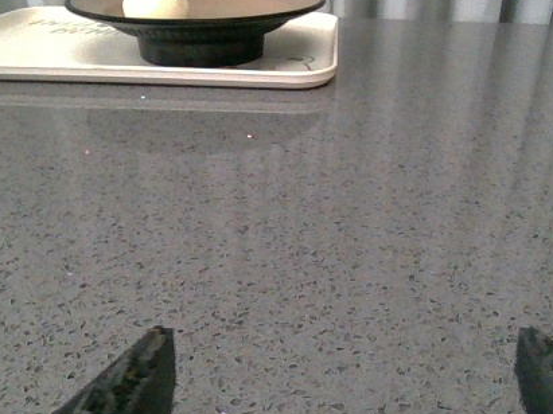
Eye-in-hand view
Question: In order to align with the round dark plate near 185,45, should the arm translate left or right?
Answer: left

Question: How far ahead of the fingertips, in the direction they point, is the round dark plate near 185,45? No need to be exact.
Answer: about 37 centimeters

